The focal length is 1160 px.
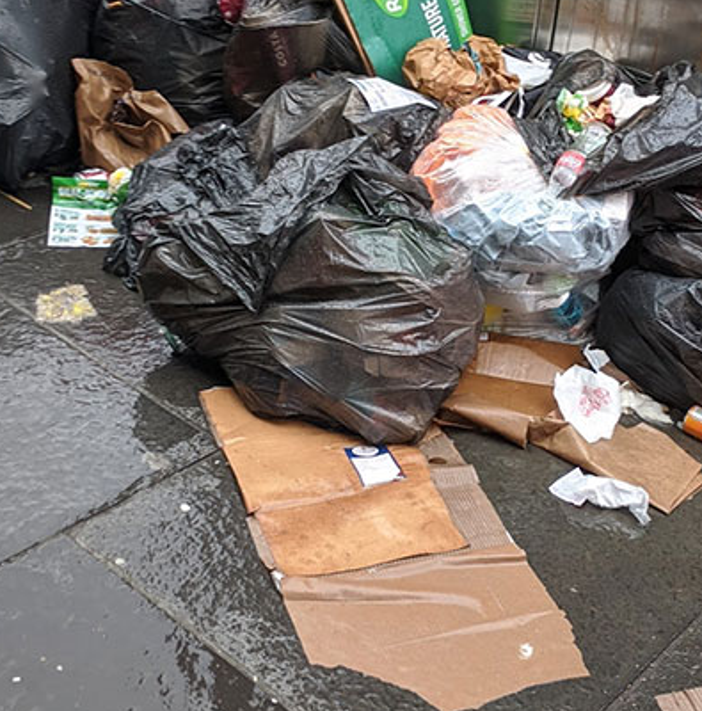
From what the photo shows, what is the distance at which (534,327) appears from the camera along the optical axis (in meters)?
3.32

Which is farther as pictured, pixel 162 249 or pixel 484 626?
pixel 162 249

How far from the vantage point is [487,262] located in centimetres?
316

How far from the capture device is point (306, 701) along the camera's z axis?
2.27 meters

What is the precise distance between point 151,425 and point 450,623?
0.93 meters

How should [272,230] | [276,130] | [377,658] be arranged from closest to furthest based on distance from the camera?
1. [377,658]
2. [272,230]
3. [276,130]

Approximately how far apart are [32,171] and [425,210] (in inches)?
61.2

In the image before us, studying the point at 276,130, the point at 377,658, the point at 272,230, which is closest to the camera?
the point at 377,658

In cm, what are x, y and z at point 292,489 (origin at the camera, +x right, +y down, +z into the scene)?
(-14, 31, 275)

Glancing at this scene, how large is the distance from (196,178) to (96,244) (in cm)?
58

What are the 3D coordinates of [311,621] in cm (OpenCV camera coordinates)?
(-8, 55, 243)

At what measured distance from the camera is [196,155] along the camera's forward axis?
11.0ft

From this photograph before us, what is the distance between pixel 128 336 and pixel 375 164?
839mm

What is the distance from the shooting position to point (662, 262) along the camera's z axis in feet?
10.4

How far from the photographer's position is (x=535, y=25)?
393cm

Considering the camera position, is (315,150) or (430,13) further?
(430,13)

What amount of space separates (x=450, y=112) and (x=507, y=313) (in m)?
0.71

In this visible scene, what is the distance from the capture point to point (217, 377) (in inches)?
123

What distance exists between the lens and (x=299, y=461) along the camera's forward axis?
9.29 feet

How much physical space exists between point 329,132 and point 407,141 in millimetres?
230

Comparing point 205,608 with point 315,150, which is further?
point 315,150

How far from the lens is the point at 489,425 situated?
9.86 ft

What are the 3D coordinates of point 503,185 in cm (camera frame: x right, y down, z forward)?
(42, -47, 317)
